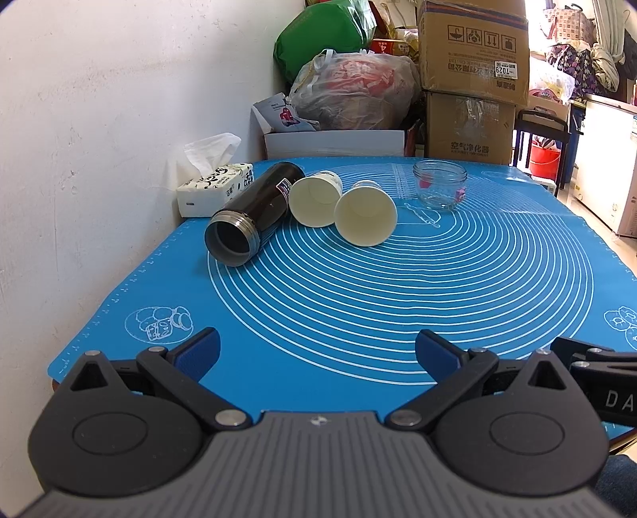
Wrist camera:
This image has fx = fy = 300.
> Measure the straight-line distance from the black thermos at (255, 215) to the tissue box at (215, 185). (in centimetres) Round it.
15cm
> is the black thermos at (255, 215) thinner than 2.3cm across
Nope
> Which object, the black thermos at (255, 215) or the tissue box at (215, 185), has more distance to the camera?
The tissue box
